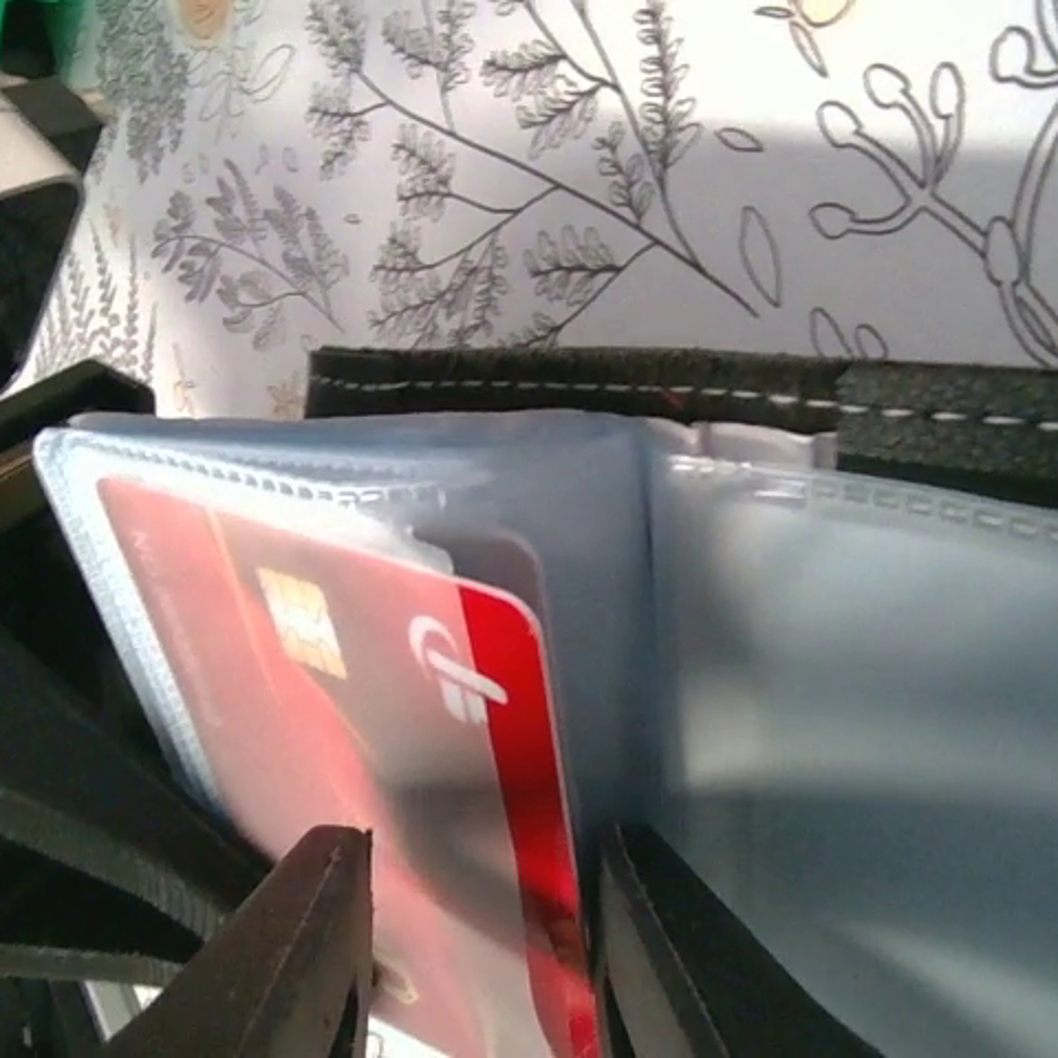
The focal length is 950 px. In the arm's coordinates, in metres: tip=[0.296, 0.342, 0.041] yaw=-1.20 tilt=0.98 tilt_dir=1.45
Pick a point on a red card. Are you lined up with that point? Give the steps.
Red card: pixel (355, 660)
Going straight down, the gripper lands at: (492, 873)
Offset right in the picture ~ -0.005 m
Offset up in the picture ~ 0.022 m
Picture right, in the arm's axes = (cos(yaw), sin(yaw)) = (cos(-1.20), sin(-1.20)) = (0.362, -0.932)
Picture up, in the arm's axes = (-sin(yaw), cos(yaw)) = (0.932, 0.362)
Move = offset right * picture right + offset up * picture up = -0.005 * (0.362, -0.932) + 0.022 * (0.932, 0.362) = (0.019, 0.013) m
Goal = tip + move = (0.296, 0.342) + (0.019, 0.013) = (0.315, 0.355) m
Distance to move = sqrt(0.019**2 + 0.013**2) = 0.023 m
Lined up (within 0.02 m)? 0.023 >= 0.02, so no
